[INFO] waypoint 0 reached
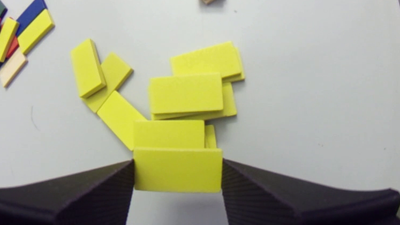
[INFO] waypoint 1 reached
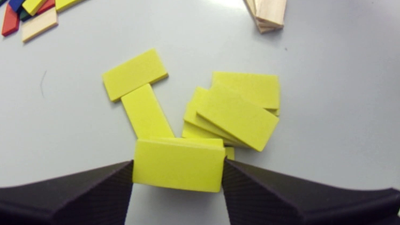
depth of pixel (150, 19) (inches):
6.6
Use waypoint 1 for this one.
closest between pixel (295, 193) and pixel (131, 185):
pixel (295, 193)
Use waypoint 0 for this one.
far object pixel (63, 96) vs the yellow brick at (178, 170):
pixel (63, 96)
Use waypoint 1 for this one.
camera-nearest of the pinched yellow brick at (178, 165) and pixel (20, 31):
pinched yellow brick at (178, 165)
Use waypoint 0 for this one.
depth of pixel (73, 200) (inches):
2.4
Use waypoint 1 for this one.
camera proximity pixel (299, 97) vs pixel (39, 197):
pixel (39, 197)
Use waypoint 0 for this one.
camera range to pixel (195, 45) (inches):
6.3
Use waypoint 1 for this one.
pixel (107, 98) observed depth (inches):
6.2
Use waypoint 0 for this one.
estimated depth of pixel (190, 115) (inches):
5.7
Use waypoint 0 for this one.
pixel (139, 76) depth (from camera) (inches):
6.5
